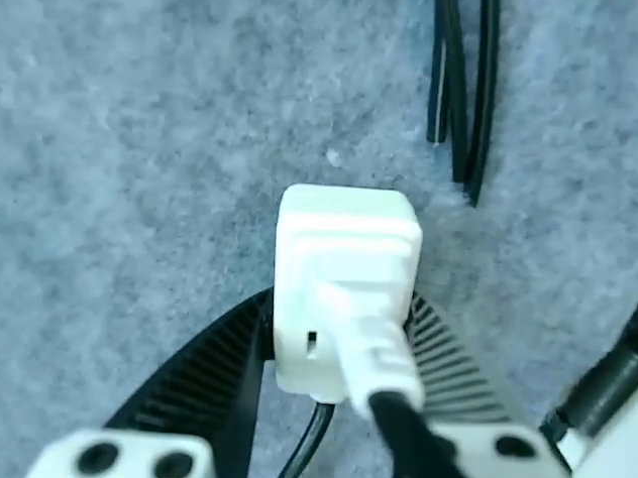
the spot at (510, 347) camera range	0.14 metres
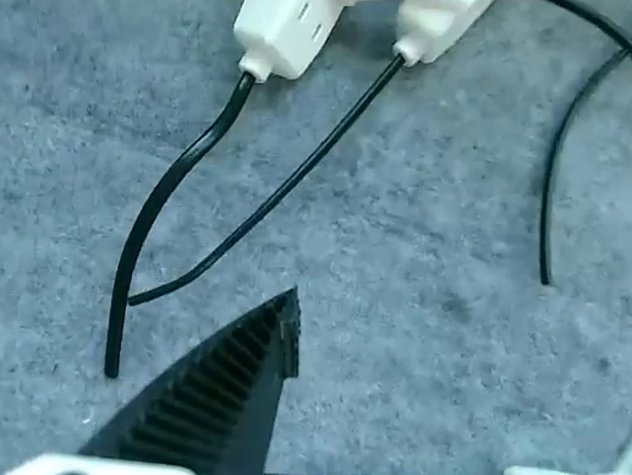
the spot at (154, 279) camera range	0.21 metres
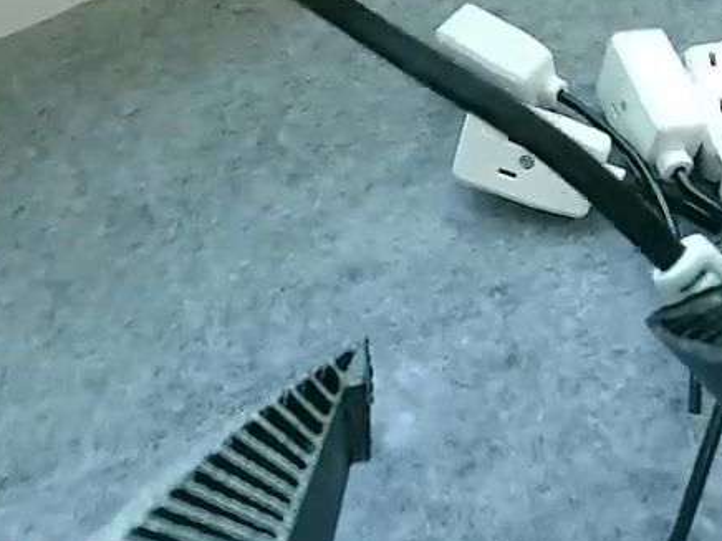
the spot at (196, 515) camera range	0.09 metres
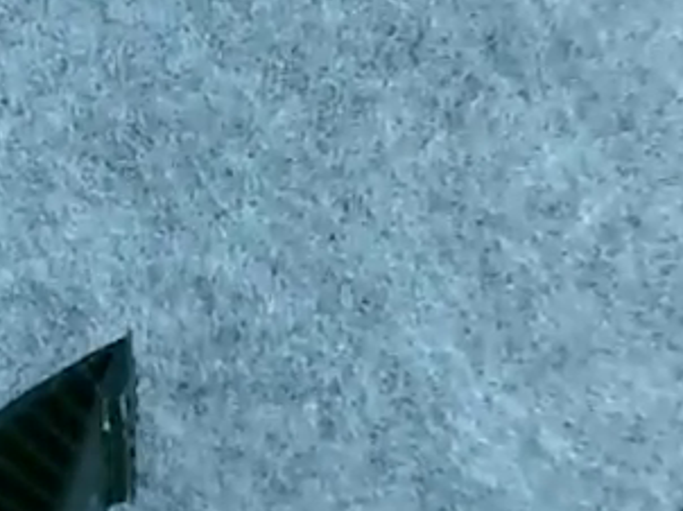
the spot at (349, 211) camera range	0.16 metres
